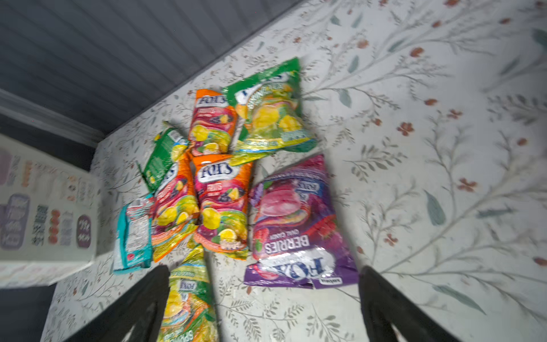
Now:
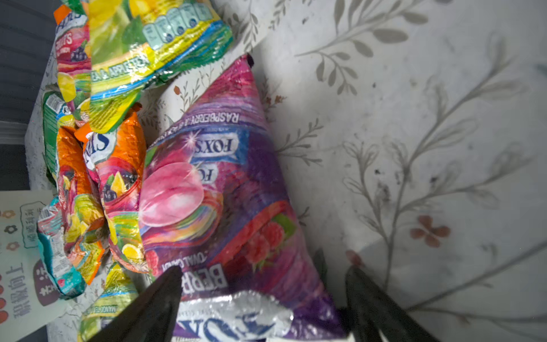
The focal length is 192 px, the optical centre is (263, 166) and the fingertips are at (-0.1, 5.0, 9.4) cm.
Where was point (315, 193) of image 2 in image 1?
[345, 218]
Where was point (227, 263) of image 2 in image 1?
[310, 234]
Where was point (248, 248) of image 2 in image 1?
[320, 229]
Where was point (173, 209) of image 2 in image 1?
[284, 209]
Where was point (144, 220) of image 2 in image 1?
[263, 212]
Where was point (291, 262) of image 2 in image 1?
[337, 239]
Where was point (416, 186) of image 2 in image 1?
[387, 221]
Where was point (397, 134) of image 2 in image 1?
[381, 201]
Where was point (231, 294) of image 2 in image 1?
[311, 247]
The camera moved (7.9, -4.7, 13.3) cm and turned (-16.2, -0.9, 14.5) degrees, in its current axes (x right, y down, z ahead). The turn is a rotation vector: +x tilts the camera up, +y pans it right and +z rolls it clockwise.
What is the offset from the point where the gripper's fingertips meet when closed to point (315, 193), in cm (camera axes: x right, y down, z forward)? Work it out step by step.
In image 1: (345, 218)
Lens distortion: small, but non-square pixels can throw off triangulation
Estimated depth ≈ 10.4 cm
Right of the camera ≈ 2.8 cm
Down from the camera ≈ 1.3 cm
Offset = (right, down, depth) - fingertips = (2.8, 1.3, 10.4) - (-0.1, 5.0, 9.4) = (2.9, -3.7, 1.0) cm
Would the fingertips close on that exact spot? no
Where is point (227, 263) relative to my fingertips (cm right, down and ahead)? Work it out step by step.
In image 1: (310, 234)
Lens distortion: small
Without the rotation = (310, 234) rotated by (16.2, 0.9, -14.5) degrees = (319, 164)
Parallax in y = 164 - 263 = -99 px
Pixels from centre = 164 - 166 = -2 px
Depth = (focal length * move down - pixels from centre * move ahead) / parallax = (192 * (-4.7) - (-2) * 13.3) / (-99) = (-902.4 - (-26.6)) / (-99) = -875.8 / (-99) = 8.8 cm
Right of the camera ≈ -1.7 cm
Down from the camera ≈ 4.2 cm
Offset = (right, down, depth) - fingertips = (-1.7, 4.2, 8.8) - (-0.1, 5.0, 9.4) = (-1.6, -0.8, -0.6) cm
Would the fingertips close on that exact spot? maybe
